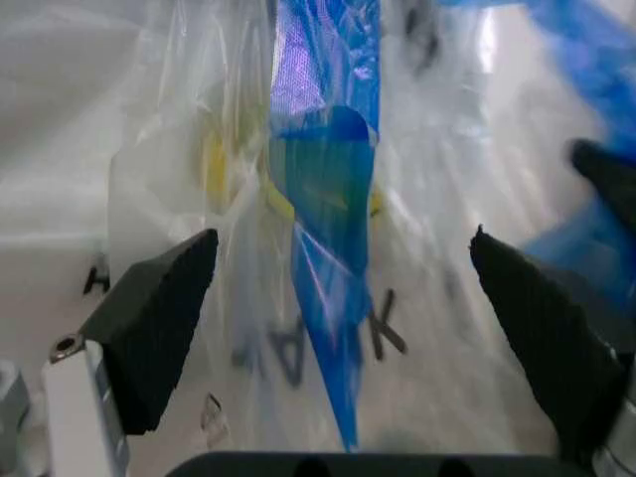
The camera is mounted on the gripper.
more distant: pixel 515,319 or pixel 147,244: pixel 147,244
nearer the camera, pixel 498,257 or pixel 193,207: pixel 498,257
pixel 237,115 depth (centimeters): 19.4
